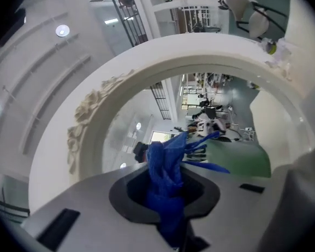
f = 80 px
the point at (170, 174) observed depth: 8.9 cm
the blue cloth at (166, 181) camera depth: 8.3 cm
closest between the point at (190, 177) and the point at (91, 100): the point at (190, 177)
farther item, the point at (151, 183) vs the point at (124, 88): the point at (124, 88)
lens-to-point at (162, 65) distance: 20.8 cm
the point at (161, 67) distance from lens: 21.2 cm
